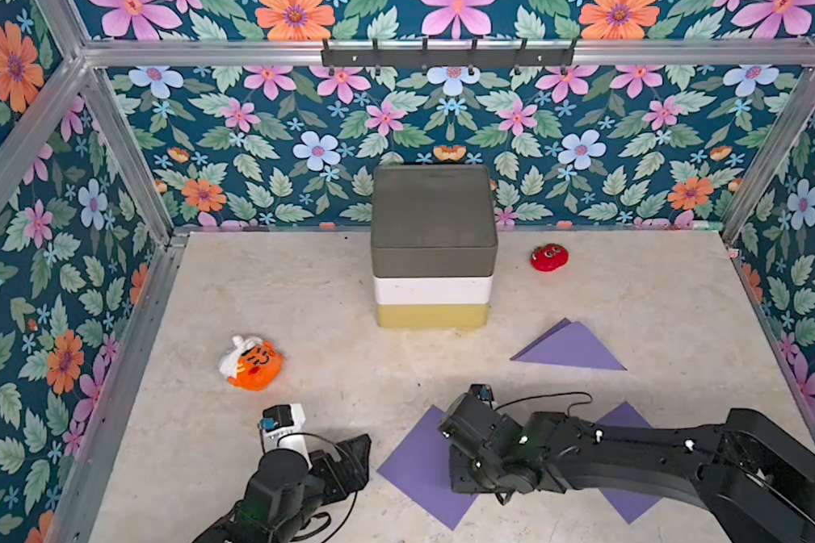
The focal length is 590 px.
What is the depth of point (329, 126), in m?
1.074
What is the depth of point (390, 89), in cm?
102.4
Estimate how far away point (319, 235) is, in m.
1.227
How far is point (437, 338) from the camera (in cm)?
106.1
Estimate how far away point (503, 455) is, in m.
0.686
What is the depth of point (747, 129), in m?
1.082
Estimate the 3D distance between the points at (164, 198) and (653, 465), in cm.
105.6
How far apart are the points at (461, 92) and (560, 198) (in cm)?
32.1
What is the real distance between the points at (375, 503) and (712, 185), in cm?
88.9
